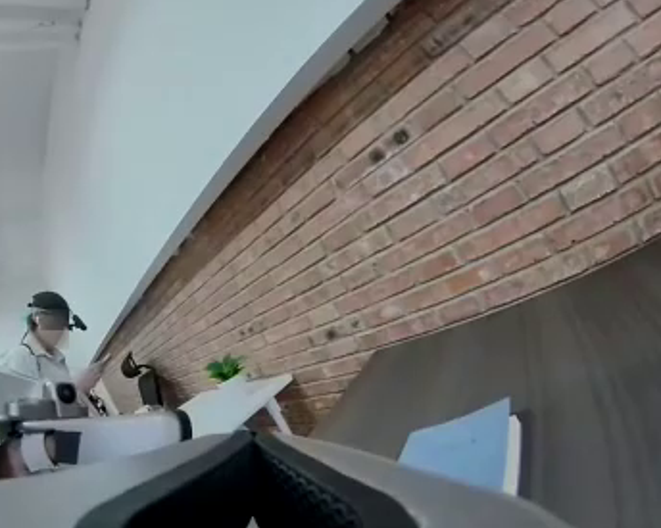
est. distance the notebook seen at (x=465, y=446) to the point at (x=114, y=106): 1.525 metres.
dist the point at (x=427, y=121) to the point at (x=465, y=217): 0.219 metres.
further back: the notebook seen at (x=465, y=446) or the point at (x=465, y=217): The point at (x=465, y=217).
